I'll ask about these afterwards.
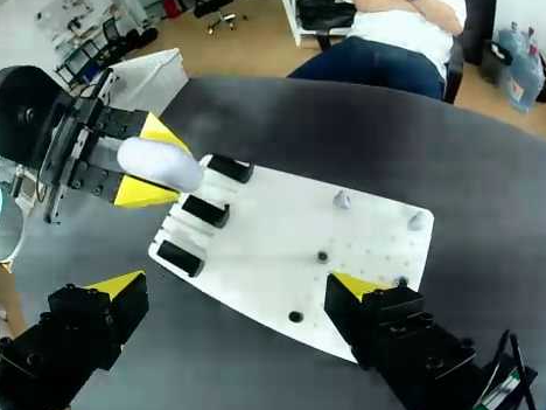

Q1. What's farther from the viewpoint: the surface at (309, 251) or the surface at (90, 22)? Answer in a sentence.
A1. The surface at (90, 22), it's more distant.

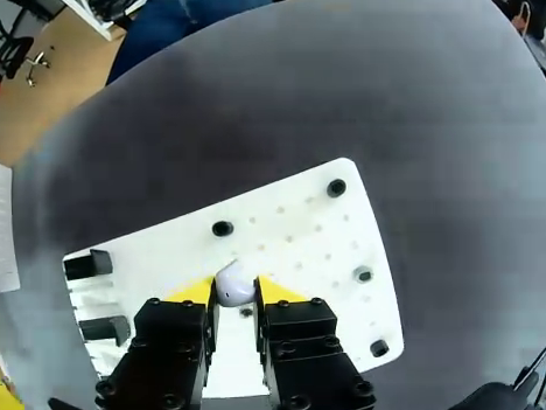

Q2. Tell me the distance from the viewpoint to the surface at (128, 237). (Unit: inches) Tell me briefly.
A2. 7.2 inches, roughly.

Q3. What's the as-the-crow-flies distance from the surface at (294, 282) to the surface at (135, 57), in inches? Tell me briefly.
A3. Looks like 26.4 inches.

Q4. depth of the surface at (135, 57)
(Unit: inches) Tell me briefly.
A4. Somewhere near 19.6 inches.

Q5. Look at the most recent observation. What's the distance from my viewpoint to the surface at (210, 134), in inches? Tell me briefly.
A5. Roughly 7.4 inches from the viewpoint.

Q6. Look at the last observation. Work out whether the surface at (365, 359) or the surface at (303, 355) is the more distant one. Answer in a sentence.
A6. It's the surface at (365, 359).

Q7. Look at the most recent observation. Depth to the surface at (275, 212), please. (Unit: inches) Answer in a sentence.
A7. Its depth is about 6.6 inches.

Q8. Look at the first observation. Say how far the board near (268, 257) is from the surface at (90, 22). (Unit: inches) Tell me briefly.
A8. Estimated: 182.4 inches.

